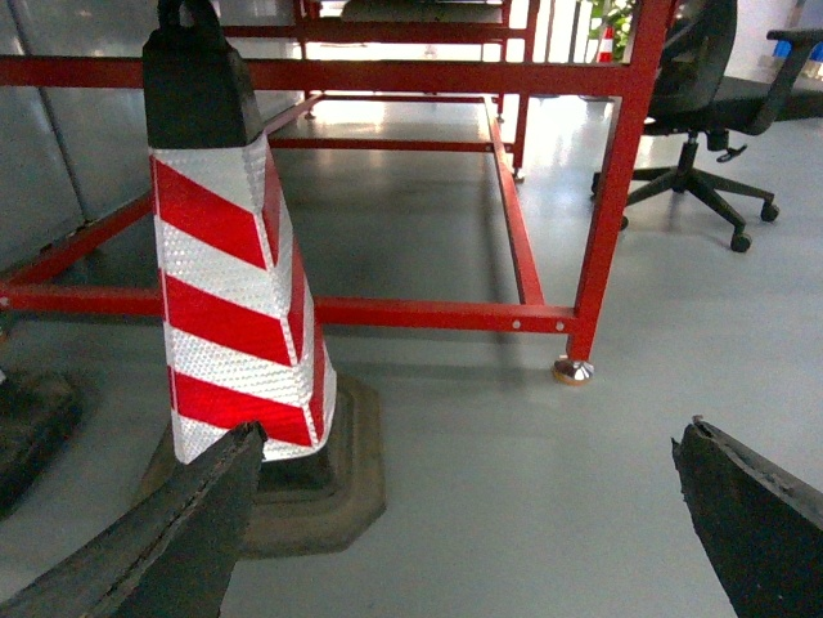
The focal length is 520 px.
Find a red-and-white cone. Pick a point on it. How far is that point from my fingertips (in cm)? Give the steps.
Where the fingertips would meet: pixel (467, 436), depth ≈ 10.1 cm
Red-and-white cone: pixel (247, 354), depth ≈ 64.9 cm
Ahead = object depth − fingertip depth = 64.9 − 10.1 = 54.8 cm
Right of the fingertips ≈ -22.8 cm
Down from the fingertips ≈ 2.1 cm
Straight-line distance = √(ahead² + right² + down²) = √(54.8² + (-22.8)² + 2.1²) = 59.4 cm
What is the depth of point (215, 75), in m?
0.52
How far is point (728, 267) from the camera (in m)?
1.51
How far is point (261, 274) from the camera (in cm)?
61.0
